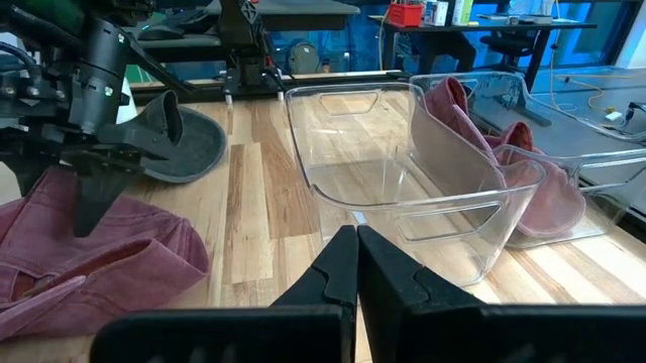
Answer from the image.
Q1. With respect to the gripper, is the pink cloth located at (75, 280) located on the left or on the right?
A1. left

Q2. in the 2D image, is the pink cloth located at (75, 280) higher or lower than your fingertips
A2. lower

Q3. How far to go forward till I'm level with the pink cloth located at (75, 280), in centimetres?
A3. 8.4

